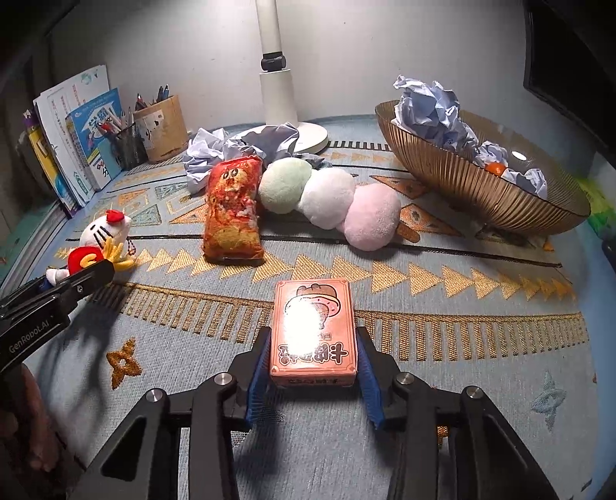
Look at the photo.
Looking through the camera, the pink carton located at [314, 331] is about 11.0cm away.
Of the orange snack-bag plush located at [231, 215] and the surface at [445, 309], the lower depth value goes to the surface at [445, 309].
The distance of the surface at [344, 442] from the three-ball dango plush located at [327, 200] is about 15.0cm.
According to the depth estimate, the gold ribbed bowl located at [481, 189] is 12.2cm from the camera.
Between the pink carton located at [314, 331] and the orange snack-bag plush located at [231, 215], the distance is 10.1cm.
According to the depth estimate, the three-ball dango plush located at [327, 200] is 16.0cm from the camera.
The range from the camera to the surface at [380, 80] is 28.0cm.
